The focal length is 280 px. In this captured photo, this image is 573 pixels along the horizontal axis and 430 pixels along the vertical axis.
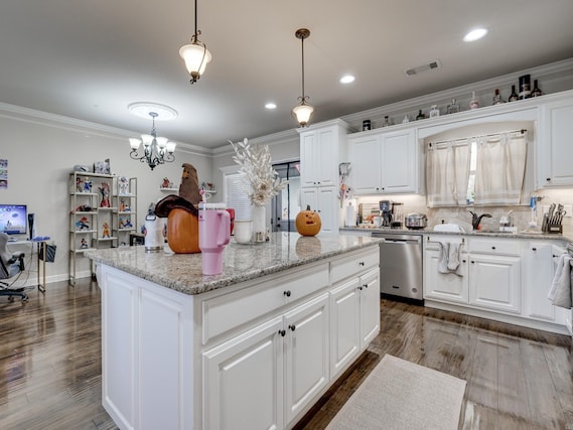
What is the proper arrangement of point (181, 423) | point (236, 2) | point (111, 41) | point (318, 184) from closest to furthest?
point (181, 423) → point (236, 2) → point (111, 41) → point (318, 184)

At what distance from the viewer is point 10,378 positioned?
1.90 m

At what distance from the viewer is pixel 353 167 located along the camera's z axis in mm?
4454

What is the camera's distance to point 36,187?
14.3 feet

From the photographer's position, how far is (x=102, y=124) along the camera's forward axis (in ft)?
16.3

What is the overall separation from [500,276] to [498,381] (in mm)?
1421

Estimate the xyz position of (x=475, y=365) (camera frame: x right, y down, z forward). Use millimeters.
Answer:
(1472, 1172, 2247)

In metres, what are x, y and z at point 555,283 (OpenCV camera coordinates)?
(1.97, 0.50, 2.14)

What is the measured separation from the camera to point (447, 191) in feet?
12.8

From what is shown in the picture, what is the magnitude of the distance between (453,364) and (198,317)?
223cm

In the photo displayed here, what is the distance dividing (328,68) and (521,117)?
2.22 m

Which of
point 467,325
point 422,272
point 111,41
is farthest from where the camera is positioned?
point 422,272

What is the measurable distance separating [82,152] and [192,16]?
3.91 m

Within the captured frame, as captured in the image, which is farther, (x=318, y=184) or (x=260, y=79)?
(x=318, y=184)

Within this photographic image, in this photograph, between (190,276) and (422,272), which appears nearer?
(190,276)

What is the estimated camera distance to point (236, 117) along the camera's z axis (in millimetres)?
4749

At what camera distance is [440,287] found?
3.45 metres

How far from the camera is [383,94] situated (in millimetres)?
3953

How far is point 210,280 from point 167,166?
591cm

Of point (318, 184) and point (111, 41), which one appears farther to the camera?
point (318, 184)

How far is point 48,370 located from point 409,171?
4375 mm

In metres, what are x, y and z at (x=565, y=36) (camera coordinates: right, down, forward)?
(2.62, -1.68, 2.75)

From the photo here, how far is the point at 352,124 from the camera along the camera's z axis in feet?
15.9
